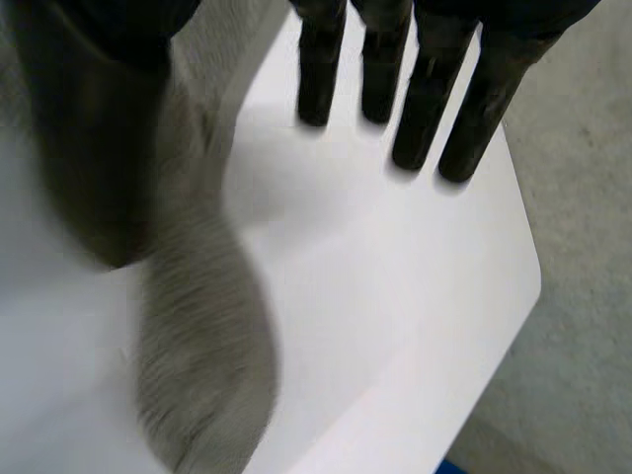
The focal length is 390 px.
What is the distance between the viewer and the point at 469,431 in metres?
0.89

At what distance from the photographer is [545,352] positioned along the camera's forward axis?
71.1 centimetres

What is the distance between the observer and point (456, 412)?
1.354ft

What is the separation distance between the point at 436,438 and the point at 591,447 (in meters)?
0.55

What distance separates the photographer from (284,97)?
0.958 ft

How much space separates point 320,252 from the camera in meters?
0.30

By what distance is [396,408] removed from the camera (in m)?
0.34

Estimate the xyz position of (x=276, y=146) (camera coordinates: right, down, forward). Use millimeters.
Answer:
(-27, -64, 285)

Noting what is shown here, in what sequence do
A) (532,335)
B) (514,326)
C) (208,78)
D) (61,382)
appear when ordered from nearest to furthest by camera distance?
(61,382) → (208,78) → (514,326) → (532,335)

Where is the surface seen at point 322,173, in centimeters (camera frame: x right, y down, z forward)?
(0.8, -4.9, 31.4)

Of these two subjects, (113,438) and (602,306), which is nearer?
(113,438)

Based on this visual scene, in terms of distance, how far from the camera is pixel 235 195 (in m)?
0.25

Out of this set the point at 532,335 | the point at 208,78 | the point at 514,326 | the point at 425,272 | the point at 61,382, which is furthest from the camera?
the point at 532,335

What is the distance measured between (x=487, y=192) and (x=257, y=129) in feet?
1.29

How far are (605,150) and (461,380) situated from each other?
405 mm

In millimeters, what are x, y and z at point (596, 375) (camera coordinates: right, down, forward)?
(491, 246, 666)

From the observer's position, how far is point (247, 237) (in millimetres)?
254

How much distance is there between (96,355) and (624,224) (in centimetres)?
69.0

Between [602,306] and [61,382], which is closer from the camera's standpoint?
[61,382]

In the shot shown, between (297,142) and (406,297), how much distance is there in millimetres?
176

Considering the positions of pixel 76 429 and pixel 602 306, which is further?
pixel 602 306

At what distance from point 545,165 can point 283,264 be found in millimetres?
536

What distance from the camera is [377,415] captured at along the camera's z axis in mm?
319
